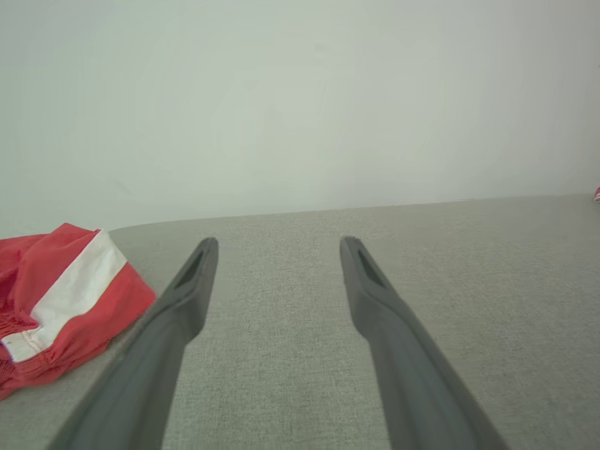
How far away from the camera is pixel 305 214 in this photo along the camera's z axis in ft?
1.564

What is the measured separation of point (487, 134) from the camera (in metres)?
0.647

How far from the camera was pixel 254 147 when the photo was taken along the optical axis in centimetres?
61.1

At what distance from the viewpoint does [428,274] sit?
323mm

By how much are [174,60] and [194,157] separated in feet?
0.575

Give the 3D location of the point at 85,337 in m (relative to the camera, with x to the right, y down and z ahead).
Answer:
(-0.173, 0.091, 0.225)

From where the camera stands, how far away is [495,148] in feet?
2.169

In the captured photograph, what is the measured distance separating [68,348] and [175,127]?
468mm

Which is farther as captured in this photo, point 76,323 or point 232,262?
point 232,262

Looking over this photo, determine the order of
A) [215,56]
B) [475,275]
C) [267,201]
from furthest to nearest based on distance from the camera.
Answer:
[267,201] > [215,56] > [475,275]

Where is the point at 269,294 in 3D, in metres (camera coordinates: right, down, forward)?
(-0.031, 0.069, 0.302)

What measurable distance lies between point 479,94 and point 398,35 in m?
0.196

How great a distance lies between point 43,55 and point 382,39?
1.993 ft

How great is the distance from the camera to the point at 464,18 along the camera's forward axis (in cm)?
55.5

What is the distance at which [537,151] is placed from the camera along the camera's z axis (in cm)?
67.3

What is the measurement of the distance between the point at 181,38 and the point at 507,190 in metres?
0.731

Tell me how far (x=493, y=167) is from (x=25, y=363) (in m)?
0.805

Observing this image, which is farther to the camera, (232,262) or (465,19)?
(465,19)

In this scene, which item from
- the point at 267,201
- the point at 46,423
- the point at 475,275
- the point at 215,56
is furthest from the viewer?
the point at 267,201

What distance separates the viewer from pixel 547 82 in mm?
616

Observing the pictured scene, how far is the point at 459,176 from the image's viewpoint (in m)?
0.680

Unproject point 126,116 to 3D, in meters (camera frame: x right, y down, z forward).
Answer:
(-0.333, -0.209, 0.563)

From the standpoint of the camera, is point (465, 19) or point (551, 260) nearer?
point (551, 260)
